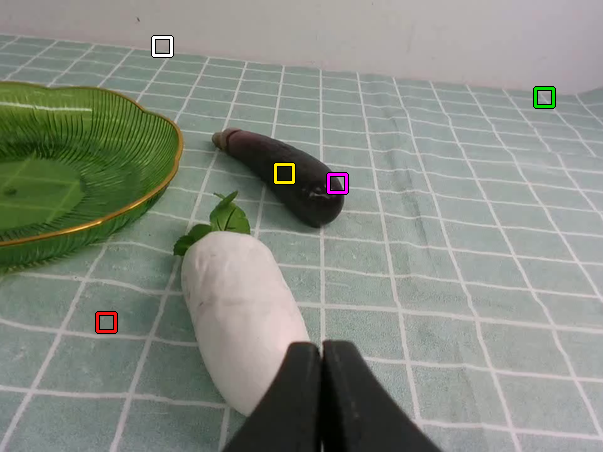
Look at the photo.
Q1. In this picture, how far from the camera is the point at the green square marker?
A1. 722mm

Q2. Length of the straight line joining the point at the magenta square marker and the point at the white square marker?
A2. 431mm

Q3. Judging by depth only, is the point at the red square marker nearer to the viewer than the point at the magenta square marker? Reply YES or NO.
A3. YES

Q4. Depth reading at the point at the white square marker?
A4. 745mm

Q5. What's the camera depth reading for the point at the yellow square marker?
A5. 430mm

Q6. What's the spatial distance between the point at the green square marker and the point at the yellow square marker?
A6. 449mm

